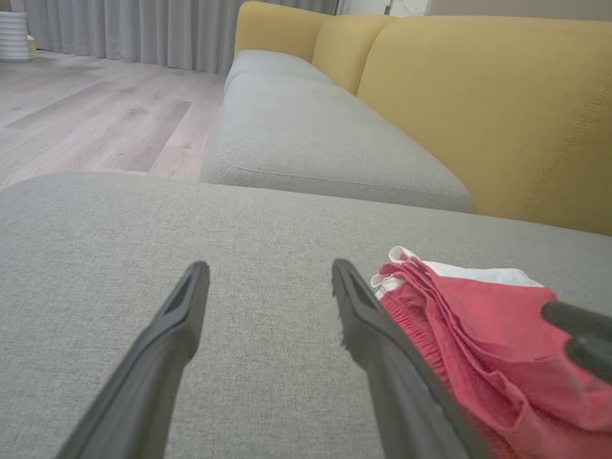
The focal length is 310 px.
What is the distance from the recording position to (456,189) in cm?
68.4

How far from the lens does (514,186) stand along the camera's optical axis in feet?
2.18

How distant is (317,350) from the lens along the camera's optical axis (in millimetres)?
209

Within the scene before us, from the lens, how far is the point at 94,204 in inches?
11.98

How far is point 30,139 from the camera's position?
3.902ft

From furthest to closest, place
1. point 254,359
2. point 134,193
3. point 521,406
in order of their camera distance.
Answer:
point 134,193, point 254,359, point 521,406

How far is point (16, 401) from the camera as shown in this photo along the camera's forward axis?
140 millimetres

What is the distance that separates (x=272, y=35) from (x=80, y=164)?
6.530ft

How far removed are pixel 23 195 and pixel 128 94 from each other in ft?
7.09

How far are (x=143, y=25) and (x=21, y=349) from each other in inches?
151.12

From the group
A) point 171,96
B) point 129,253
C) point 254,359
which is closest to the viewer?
point 254,359

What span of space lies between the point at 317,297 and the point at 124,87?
259.1 centimetres

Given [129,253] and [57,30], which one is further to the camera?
[57,30]

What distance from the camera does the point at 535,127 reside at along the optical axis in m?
0.63

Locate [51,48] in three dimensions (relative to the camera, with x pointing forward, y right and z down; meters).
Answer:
(2.908, -2.611, -1.885)

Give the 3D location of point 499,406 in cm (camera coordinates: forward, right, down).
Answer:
(15.0, 9.0, 8.3)

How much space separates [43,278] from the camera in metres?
0.21

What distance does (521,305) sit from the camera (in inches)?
9.14

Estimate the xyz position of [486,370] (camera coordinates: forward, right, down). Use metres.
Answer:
(0.164, 0.091, 0.072)

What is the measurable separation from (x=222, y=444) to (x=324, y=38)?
2.60 m

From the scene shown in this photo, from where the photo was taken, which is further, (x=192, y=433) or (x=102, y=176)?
(x=102, y=176)

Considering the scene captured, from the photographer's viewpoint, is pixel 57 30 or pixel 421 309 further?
pixel 57 30

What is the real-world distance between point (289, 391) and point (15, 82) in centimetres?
273.0
